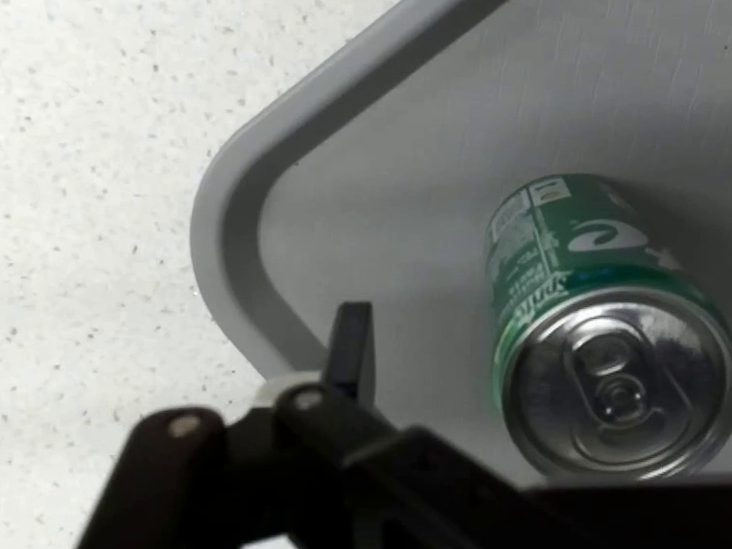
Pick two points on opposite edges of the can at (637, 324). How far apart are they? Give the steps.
Real span ≈ 5.0 cm
Edge pixels: (496, 331), (723, 321)
Span in pixels = √((723 − 496)² + (331 − 321)²) = 227 px
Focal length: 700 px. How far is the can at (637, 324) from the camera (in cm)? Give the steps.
Depth = focal length × real span / span in pixels = 700 × 5.0 / 227 = 15.4 cm
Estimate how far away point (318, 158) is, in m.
0.249
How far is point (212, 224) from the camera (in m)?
0.243
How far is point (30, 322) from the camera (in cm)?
27.8
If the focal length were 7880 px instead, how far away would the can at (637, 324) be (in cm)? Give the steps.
Depth = focal length × real span / span in pixels = 7880 × 5.0 / 227 = 173.6 cm
